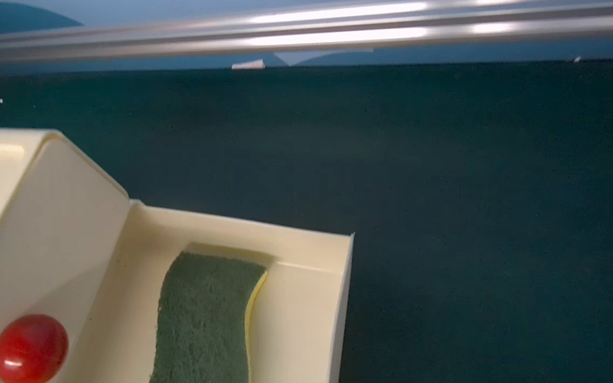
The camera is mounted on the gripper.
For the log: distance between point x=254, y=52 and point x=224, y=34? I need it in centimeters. approx. 3.9cm
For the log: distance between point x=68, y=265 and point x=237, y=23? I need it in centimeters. approx. 32.8cm
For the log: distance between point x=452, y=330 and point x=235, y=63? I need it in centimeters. approx. 38.6cm
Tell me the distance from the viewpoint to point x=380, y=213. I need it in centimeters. approx. 35.4cm
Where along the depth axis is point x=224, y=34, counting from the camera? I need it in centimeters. approx. 42.1cm
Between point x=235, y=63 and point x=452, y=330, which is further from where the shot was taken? point x=235, y=63
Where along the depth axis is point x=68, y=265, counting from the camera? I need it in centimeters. approx. 17.7cm
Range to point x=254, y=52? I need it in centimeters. approx. 43.0cm
